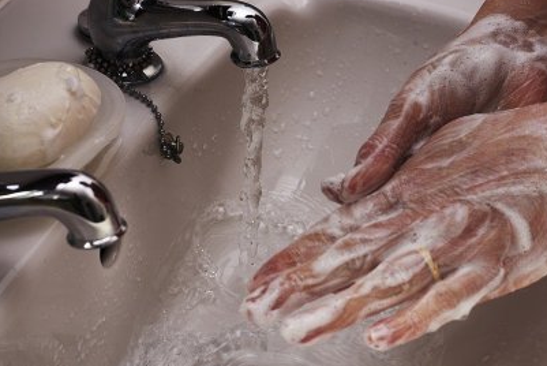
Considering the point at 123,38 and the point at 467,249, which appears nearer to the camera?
the point at 467,249

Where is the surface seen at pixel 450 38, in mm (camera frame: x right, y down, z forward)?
(149, -121, 869)

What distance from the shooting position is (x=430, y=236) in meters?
0.60

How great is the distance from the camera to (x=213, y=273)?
795 mm

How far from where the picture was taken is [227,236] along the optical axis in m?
0.82

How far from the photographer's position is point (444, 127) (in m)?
0.69

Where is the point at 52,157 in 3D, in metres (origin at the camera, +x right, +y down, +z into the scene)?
(-0.13, -0.02, 0.63)

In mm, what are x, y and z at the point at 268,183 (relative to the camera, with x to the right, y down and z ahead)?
(-5, 1, 866)

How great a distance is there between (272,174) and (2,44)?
243 millimetres

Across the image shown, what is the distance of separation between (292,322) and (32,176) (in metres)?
0.16

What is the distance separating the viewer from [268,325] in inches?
23.6

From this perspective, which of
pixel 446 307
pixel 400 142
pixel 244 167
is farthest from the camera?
pixel 244 167

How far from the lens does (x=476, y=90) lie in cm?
73

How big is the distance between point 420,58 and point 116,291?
346 mm

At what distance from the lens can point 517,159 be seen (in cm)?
62

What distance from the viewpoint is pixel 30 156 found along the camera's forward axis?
2.01 ft

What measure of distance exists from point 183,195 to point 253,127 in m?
0.08

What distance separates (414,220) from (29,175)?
23 centimetres

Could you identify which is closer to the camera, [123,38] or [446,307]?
[446,307]

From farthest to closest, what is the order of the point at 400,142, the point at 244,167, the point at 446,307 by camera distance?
the point at 244,167, the point at 400,142, the point at 446,307

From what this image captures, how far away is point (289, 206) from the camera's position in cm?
85

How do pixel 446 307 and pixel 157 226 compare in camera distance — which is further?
pixel 157 226

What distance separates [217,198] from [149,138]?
127 mm
